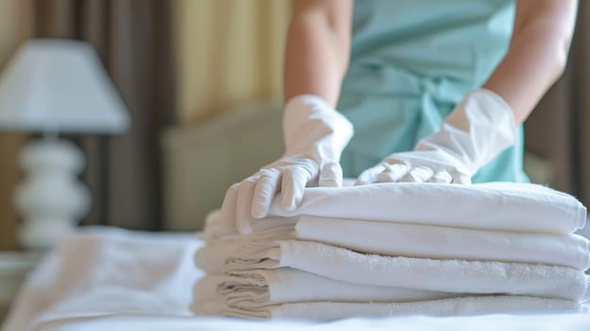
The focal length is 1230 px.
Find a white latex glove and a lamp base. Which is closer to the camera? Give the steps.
White latex glove: at (453, 144), depth ≈ 129.6 cm
Lamp base: at (49, 192), depth ≈ 317.1 cm
Compare the depths: 129.6 < 317.1
Answer: white latex glove
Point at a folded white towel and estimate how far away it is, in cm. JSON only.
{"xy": [398, 309], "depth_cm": 112.1}
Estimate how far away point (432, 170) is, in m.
1.227
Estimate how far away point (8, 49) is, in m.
3.403
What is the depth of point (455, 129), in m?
1.316
